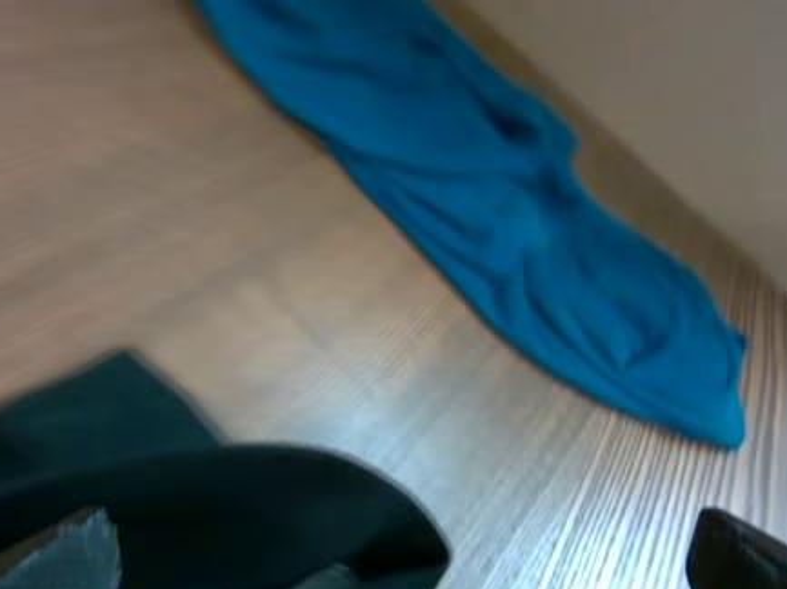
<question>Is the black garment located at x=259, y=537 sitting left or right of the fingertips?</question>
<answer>left</answer>
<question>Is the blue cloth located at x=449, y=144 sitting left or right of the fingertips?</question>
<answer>right</answer>
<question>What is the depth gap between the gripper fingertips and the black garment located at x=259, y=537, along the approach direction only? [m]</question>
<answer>0.08 metres</answer>
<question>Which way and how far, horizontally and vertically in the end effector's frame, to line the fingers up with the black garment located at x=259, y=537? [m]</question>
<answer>left by 0.05 metres and down by 0.09 metres</answer>
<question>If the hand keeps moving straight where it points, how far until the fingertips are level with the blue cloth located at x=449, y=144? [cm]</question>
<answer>38 centimetres</answer>
